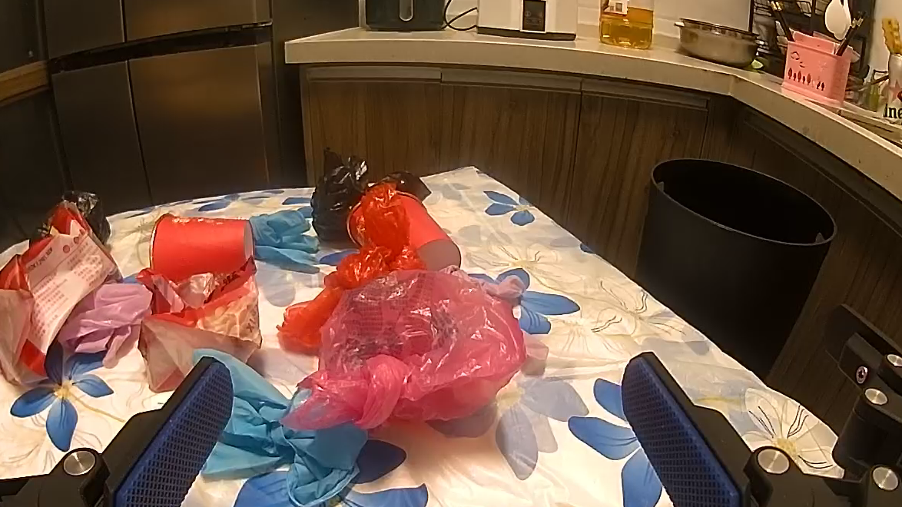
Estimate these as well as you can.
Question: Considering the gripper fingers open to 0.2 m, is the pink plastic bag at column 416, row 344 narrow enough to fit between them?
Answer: Yep

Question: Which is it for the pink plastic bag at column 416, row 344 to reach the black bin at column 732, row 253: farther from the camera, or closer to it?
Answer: farther

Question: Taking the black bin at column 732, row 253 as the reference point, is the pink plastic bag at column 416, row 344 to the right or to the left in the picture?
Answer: left

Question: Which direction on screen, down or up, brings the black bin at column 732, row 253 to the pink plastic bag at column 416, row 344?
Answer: down

